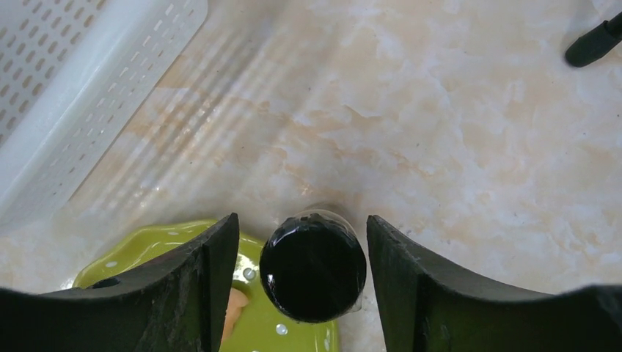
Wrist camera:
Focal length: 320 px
[request] How much distance separates the camera from the point at column 408, row 156?
A: 22.2 centimeters B: 47.8 centimeters C: 10.3 centimeters
[reply] A
[request] What depth does the camera see the point at column 86, row 193 at?
A: 144.6 centimeters B: 78.8 centimeters C: 23.4 centimeters D: 43.0 centimeters
[reply] C
[request] Which sits in front relative to the camera, the point at column 323, row 258 or the point at column 171, row 196?
A: the point at column 171, row 196 B: the point at column 323, row 258
[reply] B
